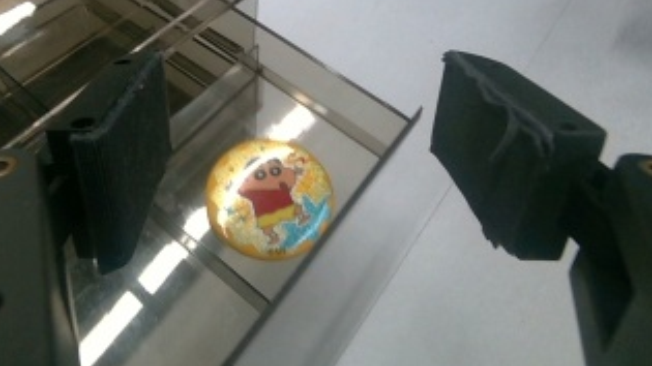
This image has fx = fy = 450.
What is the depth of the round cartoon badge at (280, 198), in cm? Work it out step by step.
True span ≈ 4.2 cm
Endpoints: (208, 198), (332, 198)
Span in the image = 332 - 208 = 124 px
Depth = focal length · true span / span in the image = 450 · 4.2 / 124 = 15.2 cm
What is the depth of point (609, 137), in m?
0.267
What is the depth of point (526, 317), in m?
0.204
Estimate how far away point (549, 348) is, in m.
0.197
